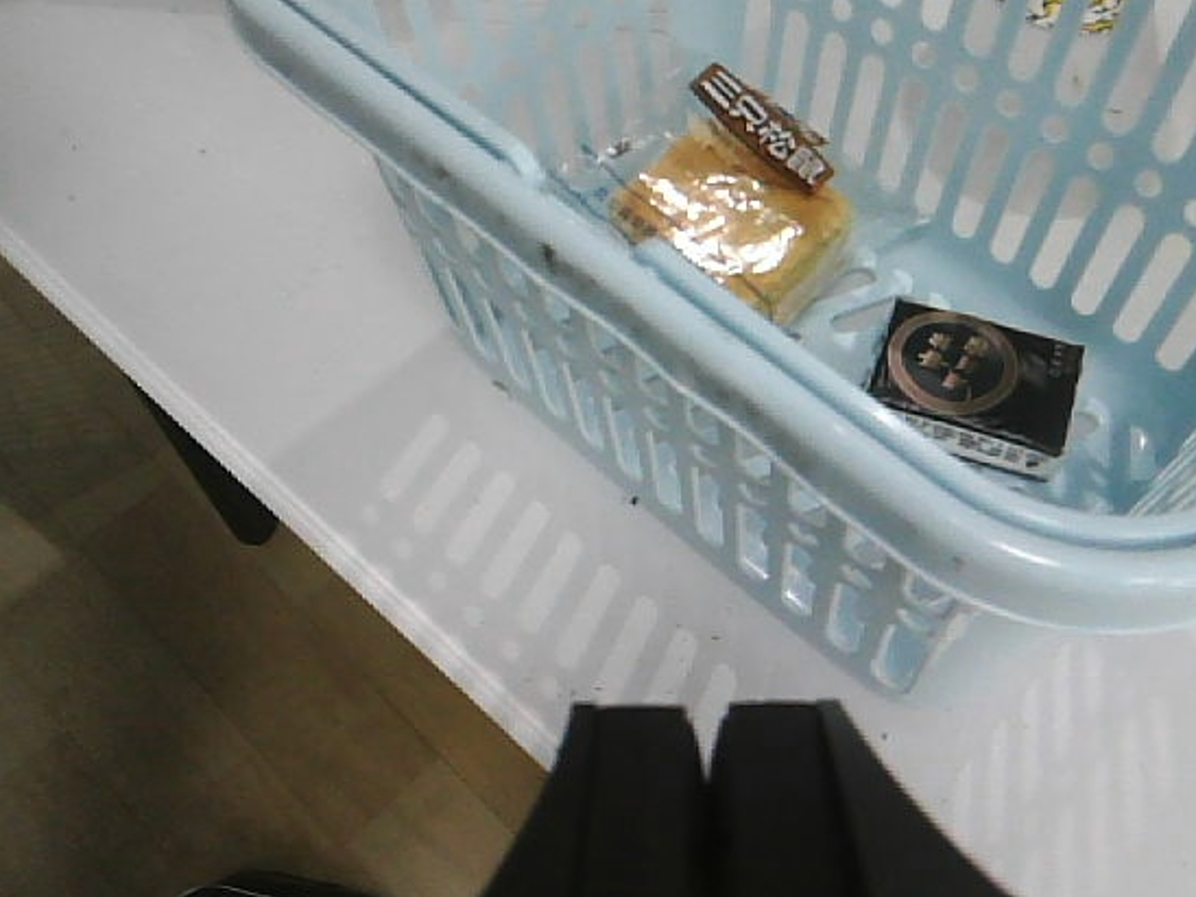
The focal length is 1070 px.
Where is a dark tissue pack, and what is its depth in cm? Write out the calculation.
Location: (987, 387)
Edges: (878, 360), (1071, 416)
Size in pixels = sqrt((1071 - 878)**2 + (416 - 360)**2) = 201 px
Actual size ~ 7.2 cm
Distance = focal length * actual size / size in pixels = 1070 * 7.2 / 201 = 38.3 cm
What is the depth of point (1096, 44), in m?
0.35
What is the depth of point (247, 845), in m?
1.06
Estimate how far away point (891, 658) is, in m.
0.34
